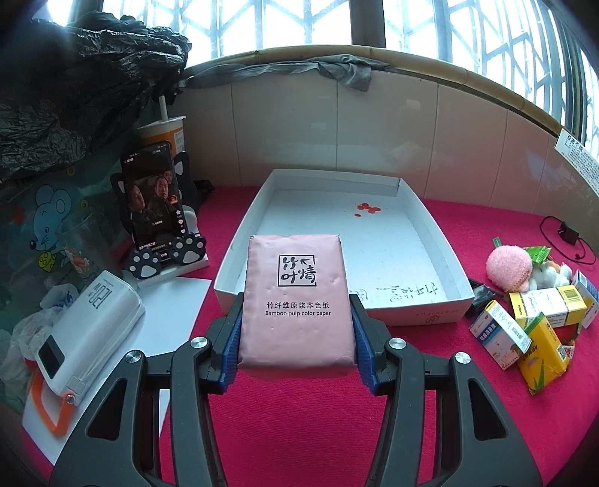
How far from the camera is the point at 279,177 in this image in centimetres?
42.9

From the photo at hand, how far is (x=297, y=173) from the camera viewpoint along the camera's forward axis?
42.4 cm

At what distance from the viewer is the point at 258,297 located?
99 mm

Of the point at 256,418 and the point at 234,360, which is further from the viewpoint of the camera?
the point at 256,418

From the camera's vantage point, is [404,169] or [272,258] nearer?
[272,258]

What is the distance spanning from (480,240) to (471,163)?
186mm

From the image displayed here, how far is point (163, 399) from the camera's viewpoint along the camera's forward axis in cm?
13.8

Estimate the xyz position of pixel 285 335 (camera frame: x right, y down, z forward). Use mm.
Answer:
(-5, 36, 88)

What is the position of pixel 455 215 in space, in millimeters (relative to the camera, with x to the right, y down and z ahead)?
(317, -60, 379)

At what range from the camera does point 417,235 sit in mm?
319

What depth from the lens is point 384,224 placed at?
0.342 meters

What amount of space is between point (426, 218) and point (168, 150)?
373mm

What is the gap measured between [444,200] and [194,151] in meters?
0.556

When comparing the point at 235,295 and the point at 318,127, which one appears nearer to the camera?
the point at 235,295

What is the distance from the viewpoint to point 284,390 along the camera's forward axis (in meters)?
0.157

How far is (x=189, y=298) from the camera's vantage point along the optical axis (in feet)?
0.753

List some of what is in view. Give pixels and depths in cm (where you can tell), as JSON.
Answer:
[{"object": "white cardboard tray", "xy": [412, 304]}, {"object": "stand", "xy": [145, 265], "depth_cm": 22.7}, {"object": "pink plush toy", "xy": [509, 265]}, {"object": "drink cup", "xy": [165, 130], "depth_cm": 28.9}, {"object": "pink tissue pack", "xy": [295, 296], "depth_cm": 9.9}, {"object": "power bank", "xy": [82, 333]}]

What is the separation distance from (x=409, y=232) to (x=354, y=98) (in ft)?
0.831
